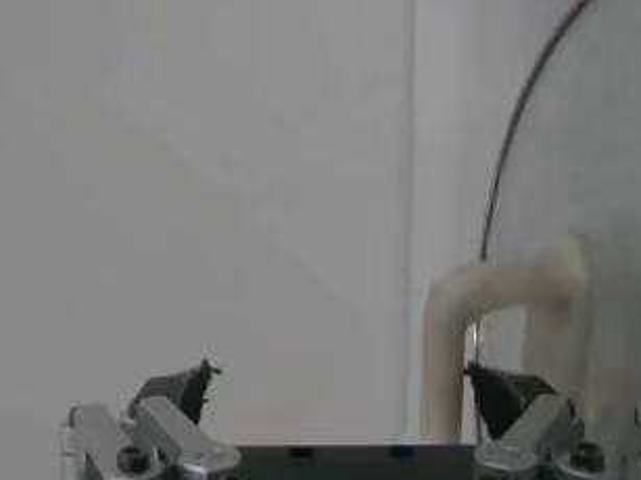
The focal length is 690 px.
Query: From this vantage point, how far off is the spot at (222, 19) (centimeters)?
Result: 50.6
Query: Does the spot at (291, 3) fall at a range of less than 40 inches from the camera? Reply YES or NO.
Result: YES
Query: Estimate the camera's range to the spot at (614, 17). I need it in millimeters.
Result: 247
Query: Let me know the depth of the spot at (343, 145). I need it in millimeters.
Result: 527
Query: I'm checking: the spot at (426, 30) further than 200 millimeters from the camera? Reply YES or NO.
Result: YES
